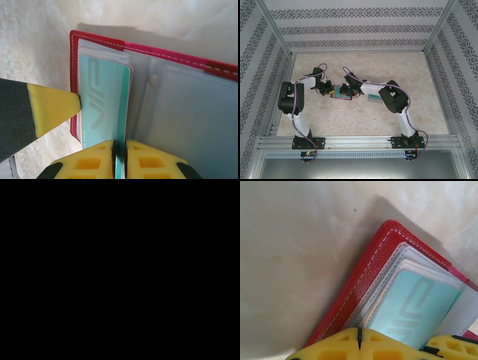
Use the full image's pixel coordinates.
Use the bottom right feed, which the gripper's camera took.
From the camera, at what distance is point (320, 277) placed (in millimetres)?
78

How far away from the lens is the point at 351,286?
0.079 metres

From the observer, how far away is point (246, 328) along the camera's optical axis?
0.070 m

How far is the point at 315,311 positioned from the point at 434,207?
77mm

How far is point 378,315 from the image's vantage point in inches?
3.66

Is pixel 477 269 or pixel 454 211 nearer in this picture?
pixel 454 211

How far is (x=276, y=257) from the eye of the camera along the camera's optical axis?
0.211 ft

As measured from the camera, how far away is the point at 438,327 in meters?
0.132

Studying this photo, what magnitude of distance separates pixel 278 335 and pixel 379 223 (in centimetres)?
6.4

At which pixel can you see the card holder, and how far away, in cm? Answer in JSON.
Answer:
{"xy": [366, 272], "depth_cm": 7.9}

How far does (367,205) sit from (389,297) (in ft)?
0.141

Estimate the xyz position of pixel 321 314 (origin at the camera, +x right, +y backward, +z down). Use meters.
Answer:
(-0.017, -0.087, 0.020)

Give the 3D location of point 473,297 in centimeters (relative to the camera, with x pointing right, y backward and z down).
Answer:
(9.4, -15.5, 2.2)

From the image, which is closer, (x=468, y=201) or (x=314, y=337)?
(x=314, y=337)

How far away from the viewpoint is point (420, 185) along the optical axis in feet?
0.277

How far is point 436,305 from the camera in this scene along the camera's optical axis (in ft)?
0.374

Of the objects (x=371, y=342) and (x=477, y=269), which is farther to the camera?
(x=477, y=269)
